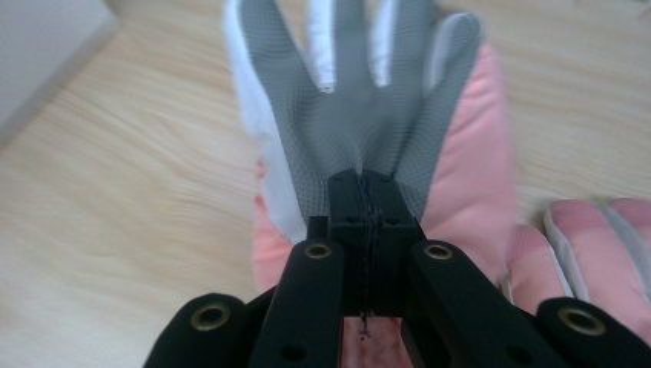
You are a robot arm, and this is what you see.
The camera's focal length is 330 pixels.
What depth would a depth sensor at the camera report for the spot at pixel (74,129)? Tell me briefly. About 24.2cm from the camera.
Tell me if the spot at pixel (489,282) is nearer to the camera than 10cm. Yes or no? Yes
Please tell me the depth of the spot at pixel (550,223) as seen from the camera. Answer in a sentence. I'd say 17.5cm.
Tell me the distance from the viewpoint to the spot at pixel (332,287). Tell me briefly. 6.2cm from the camera.
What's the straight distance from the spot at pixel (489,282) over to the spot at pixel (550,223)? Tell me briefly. Close to 14.3cm.
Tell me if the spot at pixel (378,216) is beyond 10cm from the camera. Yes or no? No
